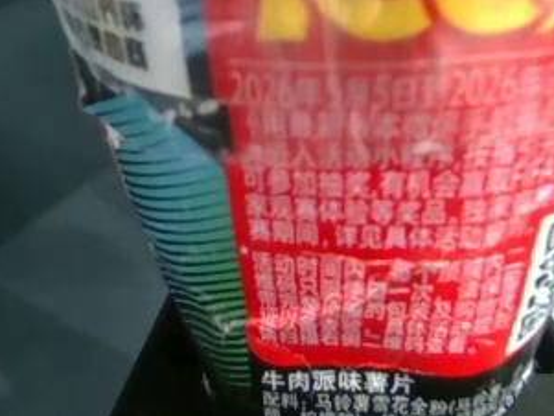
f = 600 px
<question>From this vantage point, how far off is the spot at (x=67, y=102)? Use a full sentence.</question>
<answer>In this image, the depth of the spot at (x=67, y=102) is roughly 0.348 meters.</answer>
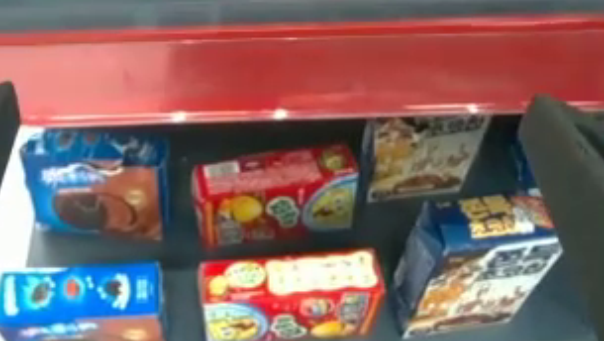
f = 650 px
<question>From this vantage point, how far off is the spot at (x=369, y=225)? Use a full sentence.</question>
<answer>In this image, the depth of the spot at (x=369, y=225) is roughly 0.620 meters.</answer>
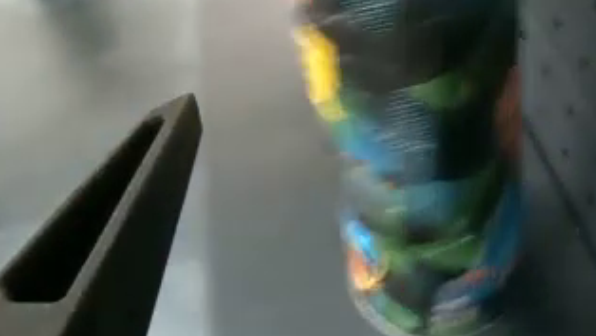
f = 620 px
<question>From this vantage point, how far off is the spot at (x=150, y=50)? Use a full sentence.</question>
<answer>In this image, the depth of the spot at (x=150, y=50) is roughly 0.368 meters.</answer>
